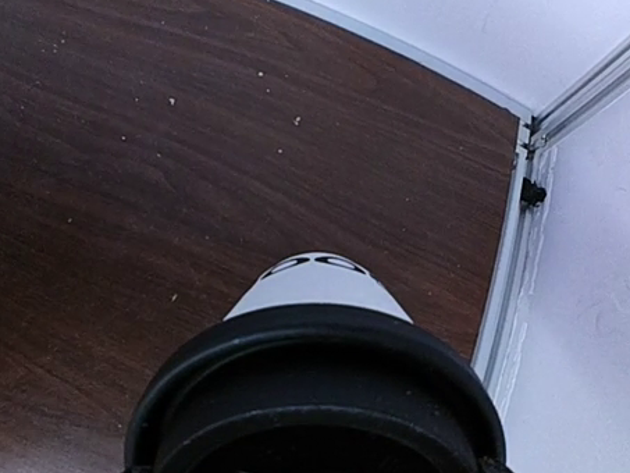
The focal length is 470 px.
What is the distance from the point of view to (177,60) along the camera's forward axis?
1.331 feet

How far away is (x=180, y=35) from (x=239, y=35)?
0.192 feet

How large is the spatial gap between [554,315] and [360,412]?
15.26 inches

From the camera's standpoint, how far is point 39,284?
1.054ft

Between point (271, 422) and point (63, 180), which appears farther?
point (63, 180)

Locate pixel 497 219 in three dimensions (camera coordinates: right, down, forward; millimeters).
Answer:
(175, -17, 432)

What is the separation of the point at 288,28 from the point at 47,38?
24.2 centimetres

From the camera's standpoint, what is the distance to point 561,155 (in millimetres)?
482

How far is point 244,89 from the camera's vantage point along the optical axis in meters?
0.411

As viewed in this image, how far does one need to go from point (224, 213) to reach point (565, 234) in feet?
1.070

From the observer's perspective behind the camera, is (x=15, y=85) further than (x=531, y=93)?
No

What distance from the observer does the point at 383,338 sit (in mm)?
86

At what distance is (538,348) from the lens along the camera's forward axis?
397 mm

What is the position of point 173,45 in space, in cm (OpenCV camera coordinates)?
(-13.4, -18.2, 41.0)

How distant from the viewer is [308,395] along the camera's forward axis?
0.077 m

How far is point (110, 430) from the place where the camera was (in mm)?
303

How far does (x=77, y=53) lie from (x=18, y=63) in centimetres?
6.1

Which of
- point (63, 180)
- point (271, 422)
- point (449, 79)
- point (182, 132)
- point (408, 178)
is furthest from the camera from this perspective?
point (449, 79)

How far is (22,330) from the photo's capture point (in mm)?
308

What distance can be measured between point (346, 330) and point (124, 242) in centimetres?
30.3

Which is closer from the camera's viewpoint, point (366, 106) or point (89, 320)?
point (89, 320)

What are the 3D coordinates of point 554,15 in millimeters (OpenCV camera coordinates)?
(232, -213, 383)

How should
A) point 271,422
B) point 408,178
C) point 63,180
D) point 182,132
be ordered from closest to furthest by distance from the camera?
point 271,422 < point 63,180 < point 182,132 < point 408,178
